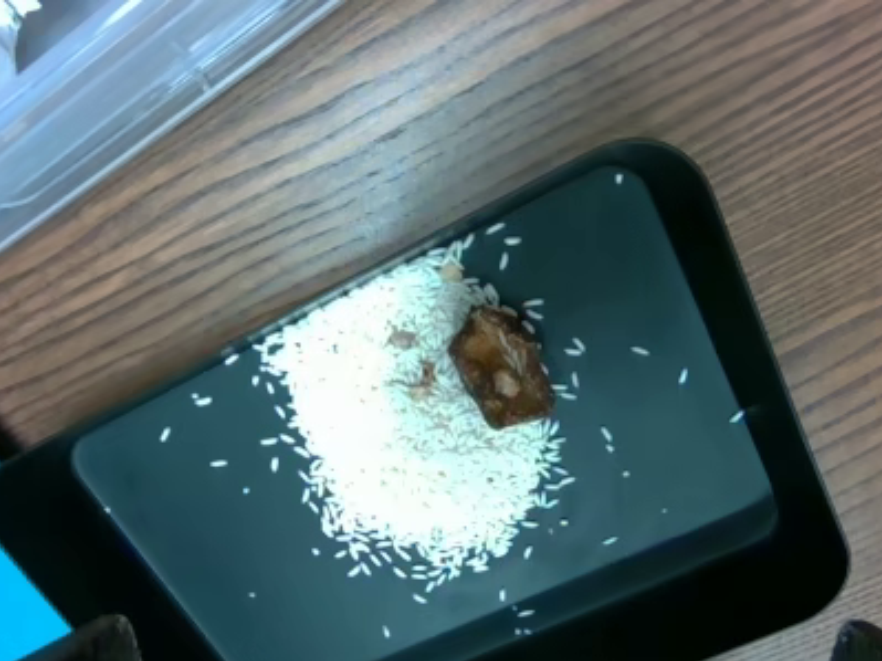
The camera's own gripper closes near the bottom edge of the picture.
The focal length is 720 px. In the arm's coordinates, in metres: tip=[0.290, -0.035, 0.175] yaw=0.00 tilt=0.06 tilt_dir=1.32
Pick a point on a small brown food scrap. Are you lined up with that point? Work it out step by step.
Small brown food scrap: at (494, 350)
Spot straight below the gripper: (475, 325)
Error right in the picture ≈ 0.006 m
Error up in the picture ≈ -0.008 m
Picture right, in the arm's axes = (cos(yaw), sin(yaw)) = (cos(0.00), sin(0.00)) = (1.000, 0.000)
Picture up, in the arm's axes = (-sin(yaw), cos(yaw)) = (0.000, 1.000)
Move = error right * picture right + error up * picture up = 0.006 * (1.000, 0.000) + (-0.008) * (0.000, 1.000) = (0.006, -0.008) m
Goal = tip + move = (0.290, -0.035) + (0.006, -0.008) = (0.296, -0.043) m
Length of the move = sqrt(0.006^2 + (-0.008)^2) = 0.010 m
Lined up (within 0.02 m)? 0.010 < 0.02, so yes
